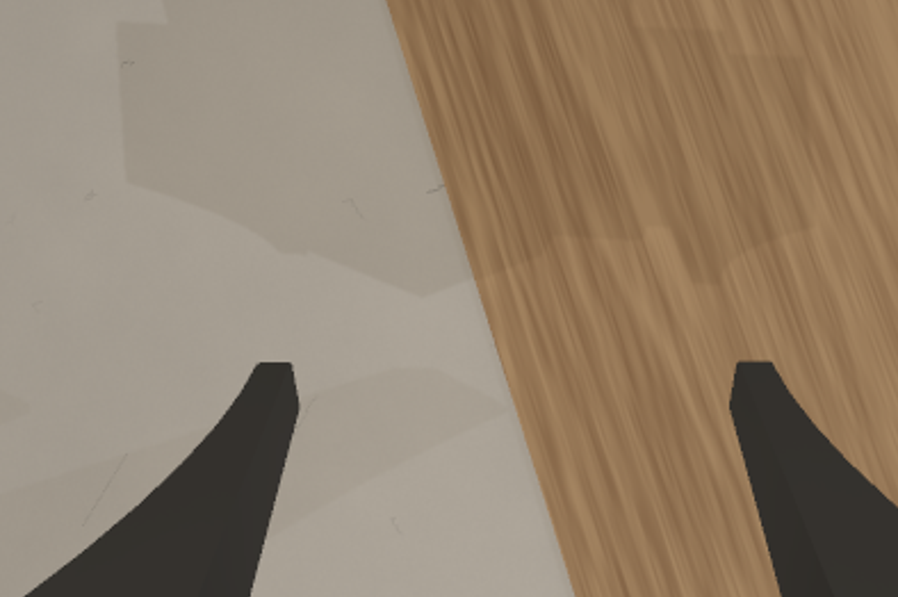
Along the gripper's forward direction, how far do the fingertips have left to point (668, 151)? Approx. 4.1 cm
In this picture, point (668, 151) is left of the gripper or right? Right
